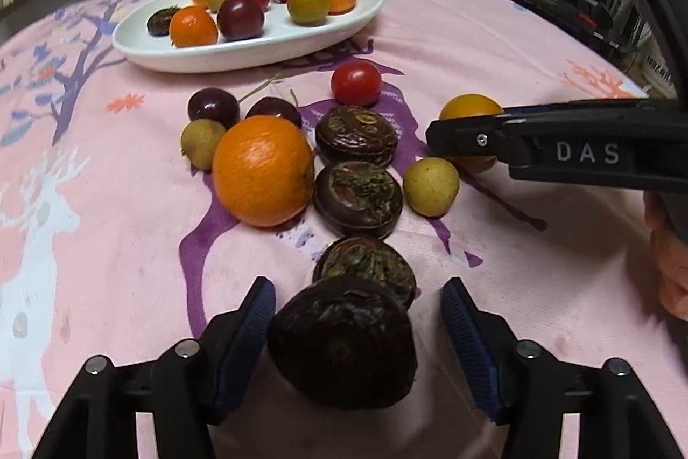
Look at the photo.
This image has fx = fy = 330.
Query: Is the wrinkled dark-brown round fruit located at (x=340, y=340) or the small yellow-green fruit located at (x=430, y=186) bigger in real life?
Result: The wrinkled dark-brown round fruit
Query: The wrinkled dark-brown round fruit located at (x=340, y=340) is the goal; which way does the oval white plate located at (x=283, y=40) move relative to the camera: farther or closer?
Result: Closer
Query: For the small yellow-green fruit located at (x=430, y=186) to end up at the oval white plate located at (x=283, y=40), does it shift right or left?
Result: Left
